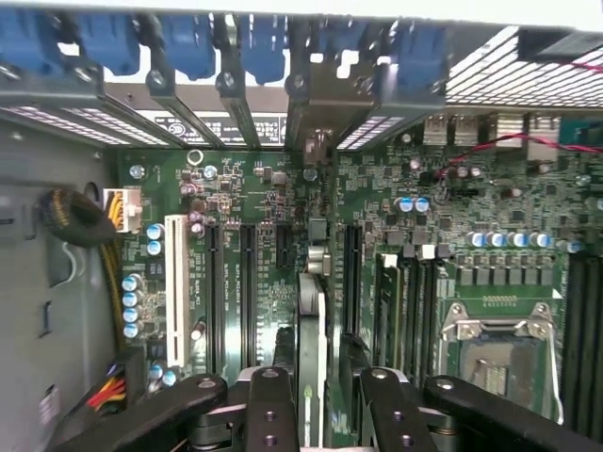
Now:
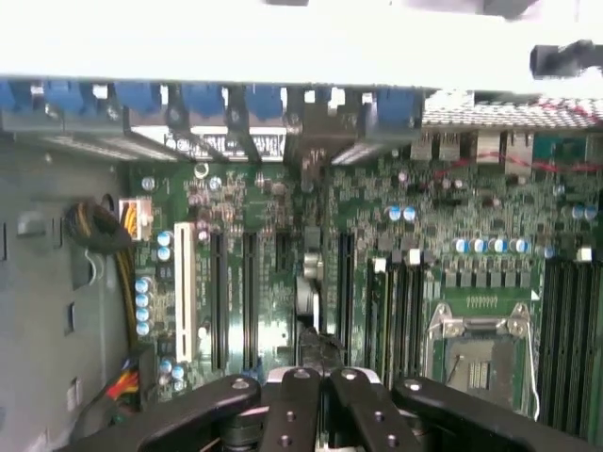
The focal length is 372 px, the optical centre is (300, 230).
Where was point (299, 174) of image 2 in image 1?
[301, 161]
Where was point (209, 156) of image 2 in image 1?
[203, 142]
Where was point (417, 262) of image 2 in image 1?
[431, 256]
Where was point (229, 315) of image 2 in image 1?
[225, 316]
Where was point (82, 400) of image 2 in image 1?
[59, 411]
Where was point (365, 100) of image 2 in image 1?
[381, 61]
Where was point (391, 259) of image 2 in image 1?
[402, 254]
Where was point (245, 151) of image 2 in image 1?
[243, 135]
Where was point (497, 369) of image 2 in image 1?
[516, 374]
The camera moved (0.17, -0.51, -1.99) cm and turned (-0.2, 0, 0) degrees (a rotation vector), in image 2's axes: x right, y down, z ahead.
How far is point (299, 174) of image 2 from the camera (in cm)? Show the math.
Same point in image 1: (301, 161)
Lens distortion: small
Corrected for the turn = (301, 161) rotated by (0.2, 0, 0) degrees = (301, 160)
Disparity in y = 160 − 174 = -14 px
Pixels from centre = 160 − 230 = -70 px
Depth = (focal length × move down − pixels from centre × move ahead) / disparity = (372 × (-0.51) − (-70) × (-1.99)) / (-14) = (-189.72 − 139.3) / (-14) = -329.02 / (-14) = 23.5 cm
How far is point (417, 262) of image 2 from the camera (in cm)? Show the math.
Same point in image 1: (431, 256)
Lens distortion: small
Corrected for the turn = (431, 256) rotated by (0.2, 0, 0) degrees = (431, 255)
Disparity in x = 431 − 417 = 14 px
Pixels from centre = 431 − 300 = 131 px
Depth = (focal length × move right − pixels from centre × move ahead) / disparity = (372 × 0.17 − 131 × (-1.99)) / 14 = (63.24 − (-260.69)) / 14 = 323.93 / 14 = 23.1 cm
